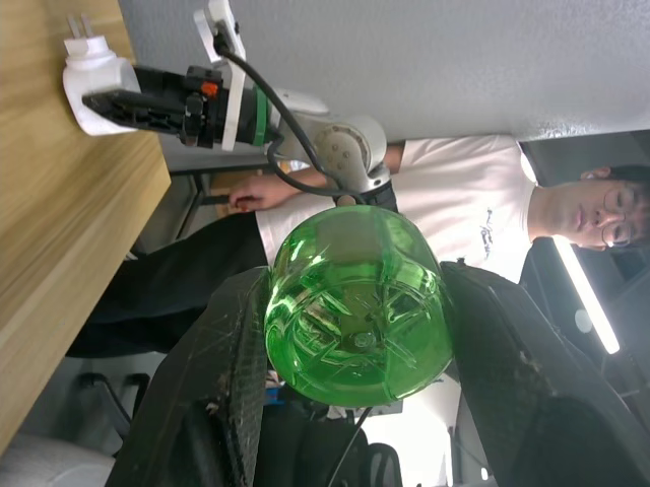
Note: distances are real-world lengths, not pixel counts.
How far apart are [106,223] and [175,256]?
1.949ft

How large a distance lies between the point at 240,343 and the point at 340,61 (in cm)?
68.8

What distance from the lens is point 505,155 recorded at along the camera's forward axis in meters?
0.87

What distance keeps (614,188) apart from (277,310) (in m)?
0.92

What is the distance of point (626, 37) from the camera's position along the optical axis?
27.41 inches

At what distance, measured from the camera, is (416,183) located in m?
0.86

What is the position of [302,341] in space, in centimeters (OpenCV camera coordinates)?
(-0.4, 2.3, 9.2)

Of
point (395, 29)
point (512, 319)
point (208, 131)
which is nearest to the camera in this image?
point (512, 319)

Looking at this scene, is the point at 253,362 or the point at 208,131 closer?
the point at 253,362

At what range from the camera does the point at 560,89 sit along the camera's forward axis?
797mm

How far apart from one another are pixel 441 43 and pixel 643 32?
366 mm

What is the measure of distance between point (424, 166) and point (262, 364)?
33.23 inches

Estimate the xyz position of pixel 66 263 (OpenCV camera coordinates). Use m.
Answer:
(-0.183, 0.017, 0.287)

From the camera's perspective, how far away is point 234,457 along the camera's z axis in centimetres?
6.3

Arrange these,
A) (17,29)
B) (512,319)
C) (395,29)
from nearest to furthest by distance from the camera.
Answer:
(512,319)
(17,29)
(395,29)

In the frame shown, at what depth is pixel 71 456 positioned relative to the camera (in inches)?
12.87

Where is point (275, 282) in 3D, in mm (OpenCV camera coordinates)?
(-11, 10, 94)

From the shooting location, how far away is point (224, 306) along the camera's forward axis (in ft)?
0.26

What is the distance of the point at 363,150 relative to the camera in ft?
1.16

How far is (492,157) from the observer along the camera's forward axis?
2.863 ft

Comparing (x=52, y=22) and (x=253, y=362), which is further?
(x=52, y=22)

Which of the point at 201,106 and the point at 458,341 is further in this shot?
the point at 201,106

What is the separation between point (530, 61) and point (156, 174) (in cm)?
67.8
